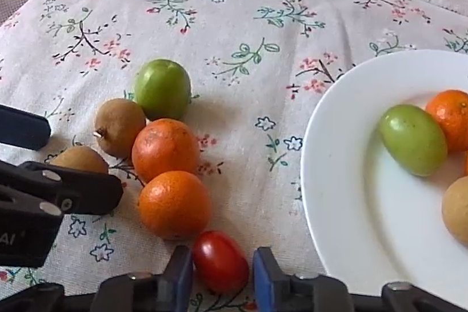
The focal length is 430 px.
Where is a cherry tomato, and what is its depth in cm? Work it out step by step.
Pixel: (222, 260)
Edge pixels: (215, 230), (226, 294)
Span in pixels = √((226 − 215)² + (294 − 230)²) = 65 px
Physical span ≈ 2.6 cm
Depth = focal length × physical span ÷ span in pixels = 430 × 2.6 ÷ 65 = 17.2 cm
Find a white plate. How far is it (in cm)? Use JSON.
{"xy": [318, 183], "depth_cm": 18.1}
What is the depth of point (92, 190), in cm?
17.5
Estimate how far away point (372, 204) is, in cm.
18.4
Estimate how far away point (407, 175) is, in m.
0.195
